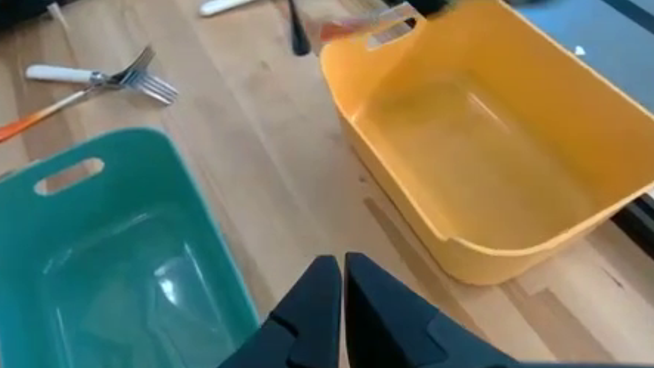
point (575, 250) range from camera: 0.335 metres.
point (19, 306) distance from lens: 0.304 metres.
farther item, point (124, 99) vs point (520, 118): Point (124, 99).
depth gap point (222, 36) vs point (647, 213): 0.159 metres.
point (520, 118) to point (575, 250) dist: 0.108 metres.
3D distance between point (124, 99) and point (647, 213): 0.432 metres.
spatial distance point (387, 356) to point (19, 306): 0.324 metres.
point (387, 356) observed depth: 0.069 metres.
